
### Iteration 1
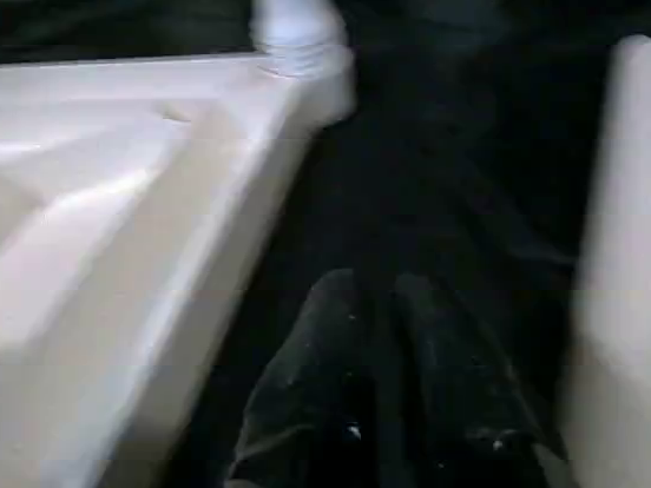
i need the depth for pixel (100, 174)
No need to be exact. approximately 28 centimetres
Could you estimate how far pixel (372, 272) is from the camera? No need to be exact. approximately 21 centimetres
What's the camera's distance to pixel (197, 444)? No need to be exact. approximately 17 centimetres

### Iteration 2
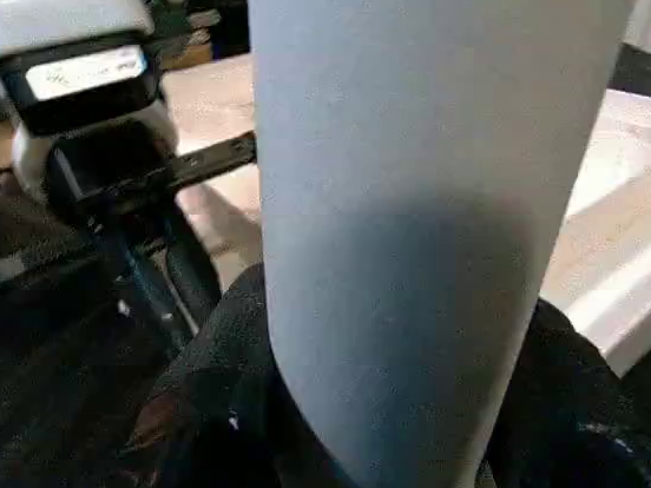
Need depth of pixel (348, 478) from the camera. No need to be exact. approximately 7 centimetres
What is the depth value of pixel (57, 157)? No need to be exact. approximately 19 centimetres
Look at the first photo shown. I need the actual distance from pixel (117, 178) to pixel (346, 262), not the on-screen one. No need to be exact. approximately 16 centimetres
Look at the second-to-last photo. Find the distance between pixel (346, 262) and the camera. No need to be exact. approximately 21 centimetres
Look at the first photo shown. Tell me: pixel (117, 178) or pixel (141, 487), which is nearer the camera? pixel (141, 487)
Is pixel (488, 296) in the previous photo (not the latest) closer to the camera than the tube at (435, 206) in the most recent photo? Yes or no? no
